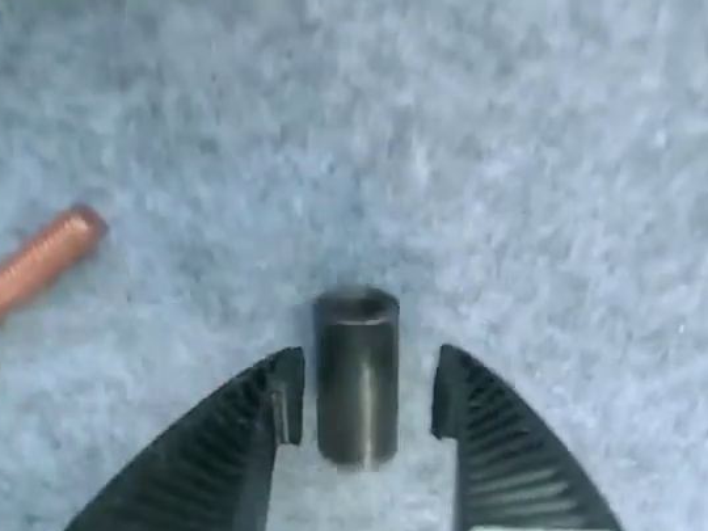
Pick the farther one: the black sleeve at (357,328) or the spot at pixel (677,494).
spot at pixel (677,494)

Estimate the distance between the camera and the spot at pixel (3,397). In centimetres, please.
15.2

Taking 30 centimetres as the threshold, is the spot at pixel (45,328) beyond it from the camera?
No

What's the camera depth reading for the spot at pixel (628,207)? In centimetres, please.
12.2

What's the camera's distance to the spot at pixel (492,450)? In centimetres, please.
9.5

